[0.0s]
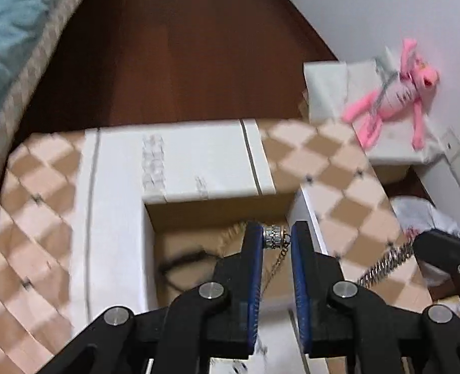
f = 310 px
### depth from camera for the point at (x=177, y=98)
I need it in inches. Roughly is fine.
I'd estimate 45 in.

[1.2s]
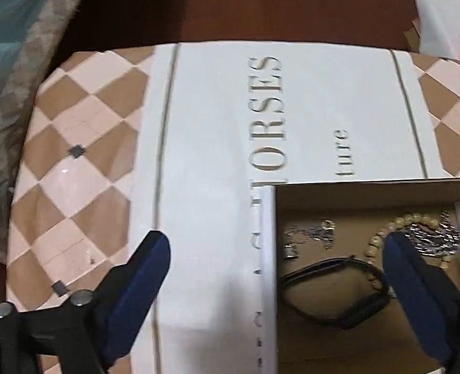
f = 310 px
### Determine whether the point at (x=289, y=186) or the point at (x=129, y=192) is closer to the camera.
It's the point at (x=289, y=186).

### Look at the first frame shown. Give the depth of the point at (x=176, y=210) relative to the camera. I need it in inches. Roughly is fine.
Roughly 13 in.

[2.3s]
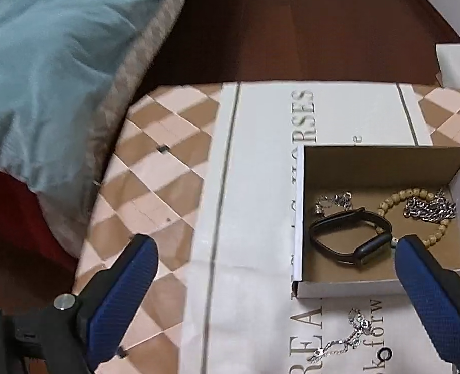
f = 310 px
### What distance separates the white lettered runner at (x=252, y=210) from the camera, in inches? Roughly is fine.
The white lettered runner at (x=252, y=210) sits about 12 in away.

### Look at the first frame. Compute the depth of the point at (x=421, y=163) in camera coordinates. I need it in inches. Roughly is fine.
Roughly 32 in.

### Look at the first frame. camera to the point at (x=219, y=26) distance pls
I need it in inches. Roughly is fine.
Estimated at 58 in.

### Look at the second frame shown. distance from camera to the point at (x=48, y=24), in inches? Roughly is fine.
About 14 in.

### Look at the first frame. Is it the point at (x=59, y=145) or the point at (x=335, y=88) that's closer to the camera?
The point at (x=59, y=145), it seems.

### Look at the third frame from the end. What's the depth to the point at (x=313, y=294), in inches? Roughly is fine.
About 3 in from the camera.

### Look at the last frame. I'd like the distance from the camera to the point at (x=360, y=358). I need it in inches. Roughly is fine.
9 in, roughly.

